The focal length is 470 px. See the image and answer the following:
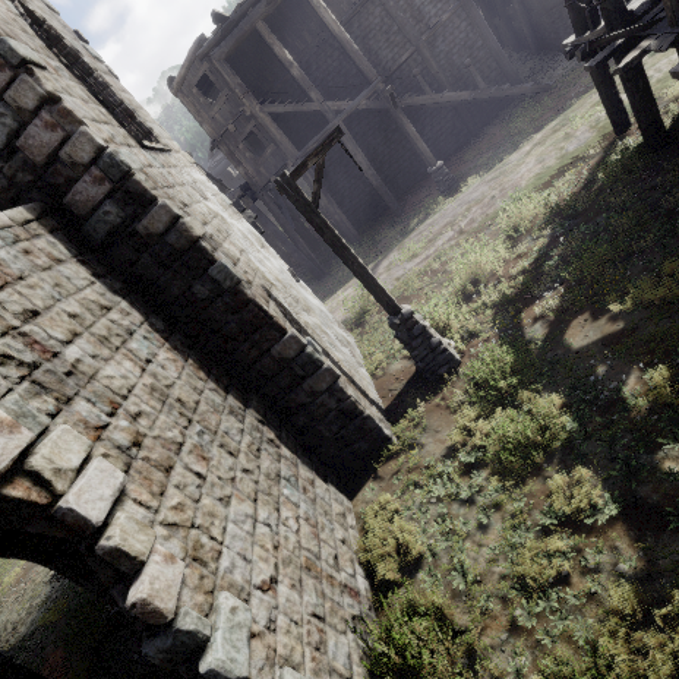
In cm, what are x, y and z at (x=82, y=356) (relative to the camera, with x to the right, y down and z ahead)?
(-286, 21, 517)

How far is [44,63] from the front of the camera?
276 inches

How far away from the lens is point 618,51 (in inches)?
391

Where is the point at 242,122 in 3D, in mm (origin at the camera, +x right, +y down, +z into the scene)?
(-4364, -9576, 21891)

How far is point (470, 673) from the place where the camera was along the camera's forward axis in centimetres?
500

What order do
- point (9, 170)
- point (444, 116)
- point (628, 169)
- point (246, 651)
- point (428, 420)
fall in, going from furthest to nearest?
point (444, 116), point (628, 169), point (428, 420), point (9, 170), point (246, 651)

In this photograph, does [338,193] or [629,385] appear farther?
[338,193]

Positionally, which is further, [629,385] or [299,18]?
[299,18]

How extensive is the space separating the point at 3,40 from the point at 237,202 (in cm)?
775

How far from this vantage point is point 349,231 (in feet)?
76.2

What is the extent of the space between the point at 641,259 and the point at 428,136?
1723 cm

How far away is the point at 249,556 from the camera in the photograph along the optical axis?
4.98 metres

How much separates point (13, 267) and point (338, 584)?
558 centimetres

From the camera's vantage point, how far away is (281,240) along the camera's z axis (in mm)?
23073

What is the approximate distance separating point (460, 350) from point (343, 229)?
13827 mm

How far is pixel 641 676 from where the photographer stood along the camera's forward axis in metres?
4.23

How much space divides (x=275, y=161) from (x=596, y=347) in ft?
59.5

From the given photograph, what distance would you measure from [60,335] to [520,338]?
25.0 feet

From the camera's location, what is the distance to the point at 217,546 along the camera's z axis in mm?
4682

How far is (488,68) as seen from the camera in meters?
23.2

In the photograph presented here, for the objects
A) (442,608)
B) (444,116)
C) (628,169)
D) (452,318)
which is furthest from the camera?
(444,116)

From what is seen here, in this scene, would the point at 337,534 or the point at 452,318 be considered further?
the point at 452,318

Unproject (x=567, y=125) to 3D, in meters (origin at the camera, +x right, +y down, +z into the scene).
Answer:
(7.64, -7.10, 16.60)
